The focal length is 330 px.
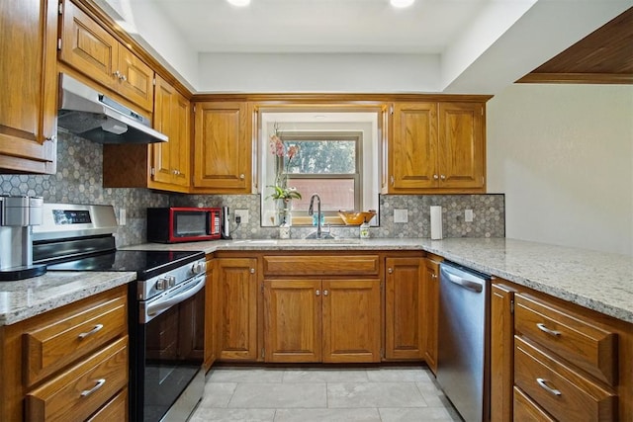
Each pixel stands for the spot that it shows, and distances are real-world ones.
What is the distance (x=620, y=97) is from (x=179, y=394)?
4.07 meters

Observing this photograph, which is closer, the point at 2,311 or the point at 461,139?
the point at 2,311

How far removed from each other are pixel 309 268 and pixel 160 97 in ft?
5.08

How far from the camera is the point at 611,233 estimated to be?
2.87m

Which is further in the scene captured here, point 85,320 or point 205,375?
point 205,375

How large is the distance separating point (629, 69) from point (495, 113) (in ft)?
3.76

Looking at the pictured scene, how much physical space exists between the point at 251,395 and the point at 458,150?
2365 millimetres

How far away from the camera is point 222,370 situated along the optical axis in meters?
2.35

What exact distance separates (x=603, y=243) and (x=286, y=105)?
3029 millimetres

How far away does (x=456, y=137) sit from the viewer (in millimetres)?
2682

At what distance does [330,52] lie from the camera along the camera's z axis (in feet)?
8.59

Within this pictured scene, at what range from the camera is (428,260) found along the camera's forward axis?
89.4 inches

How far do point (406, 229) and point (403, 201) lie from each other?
258 millimetres

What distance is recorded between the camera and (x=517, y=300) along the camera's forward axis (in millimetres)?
1271

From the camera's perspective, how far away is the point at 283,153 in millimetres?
2951

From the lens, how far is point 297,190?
10.5 feet

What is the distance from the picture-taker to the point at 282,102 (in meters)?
2.71

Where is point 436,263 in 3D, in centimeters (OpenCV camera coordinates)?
(78, 34, 212)

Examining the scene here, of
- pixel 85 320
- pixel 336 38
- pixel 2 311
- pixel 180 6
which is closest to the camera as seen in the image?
pixel 2 311

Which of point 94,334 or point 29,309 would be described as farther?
point 94,334

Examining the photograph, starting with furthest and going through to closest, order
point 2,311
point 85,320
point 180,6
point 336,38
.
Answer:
1. point 336,38
2. point 180,6
3. point 85,320
4. point 2,311

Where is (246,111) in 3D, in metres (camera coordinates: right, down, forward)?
(-0.57, -0.82, 2.68)

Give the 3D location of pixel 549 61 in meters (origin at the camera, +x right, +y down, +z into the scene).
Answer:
(1.84, -1.18, 2.59)
